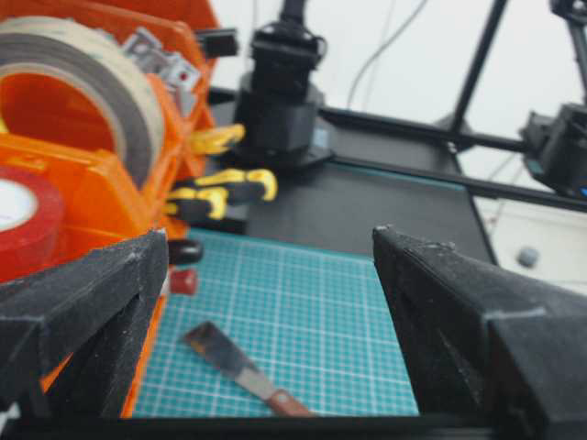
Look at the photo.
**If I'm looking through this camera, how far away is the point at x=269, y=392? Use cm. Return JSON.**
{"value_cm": 53.6}

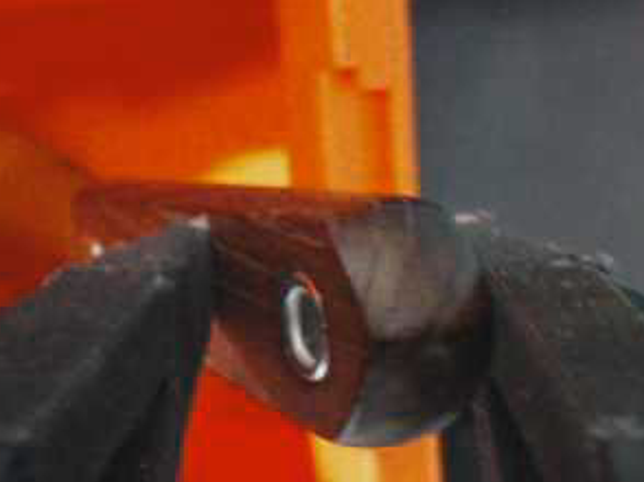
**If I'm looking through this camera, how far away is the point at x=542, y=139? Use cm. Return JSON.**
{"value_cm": 36.1}

